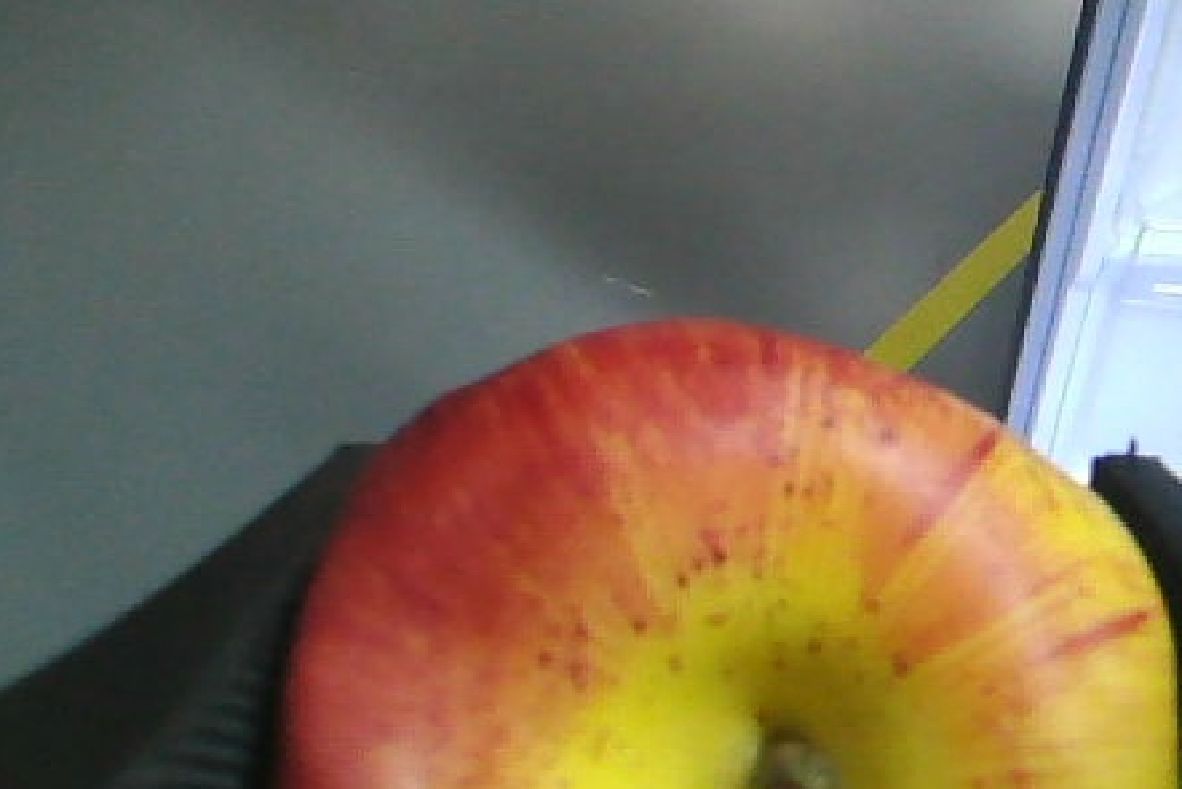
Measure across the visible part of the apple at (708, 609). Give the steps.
True span ≈ 6.0 cm
Opposite edges: (303, 609), (1164, 609)
Span in pixels = 1164 - 303 = 861 px
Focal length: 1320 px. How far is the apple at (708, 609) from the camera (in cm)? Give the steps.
Distance from the camera = focal length * true span / span in pixels = 1320 * 6.0 / 861 = 9.2 cm
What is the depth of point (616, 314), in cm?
158.4
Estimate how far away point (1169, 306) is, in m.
1.091
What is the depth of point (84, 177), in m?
1.766
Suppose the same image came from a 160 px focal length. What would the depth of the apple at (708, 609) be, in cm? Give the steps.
Distance from the camera = focal length * true span / span in pixels = 160 * 6.0 / 861 = 1.1 cm
